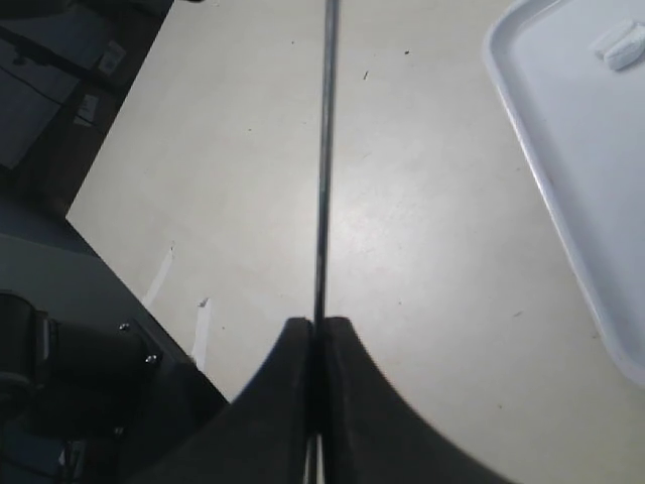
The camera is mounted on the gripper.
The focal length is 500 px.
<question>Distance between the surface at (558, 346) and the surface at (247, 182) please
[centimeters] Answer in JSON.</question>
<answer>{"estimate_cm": 32.6}</answer>
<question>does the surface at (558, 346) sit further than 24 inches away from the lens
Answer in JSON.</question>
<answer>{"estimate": false}</answer>
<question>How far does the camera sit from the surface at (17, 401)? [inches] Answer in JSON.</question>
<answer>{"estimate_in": 15.0}</answer>
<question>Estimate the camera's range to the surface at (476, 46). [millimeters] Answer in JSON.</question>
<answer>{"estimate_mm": 359}</answer>
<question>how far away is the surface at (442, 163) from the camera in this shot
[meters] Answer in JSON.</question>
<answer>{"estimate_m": 0.342}</answer>
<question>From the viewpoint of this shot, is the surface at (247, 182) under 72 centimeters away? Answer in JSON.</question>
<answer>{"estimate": true}</answer>
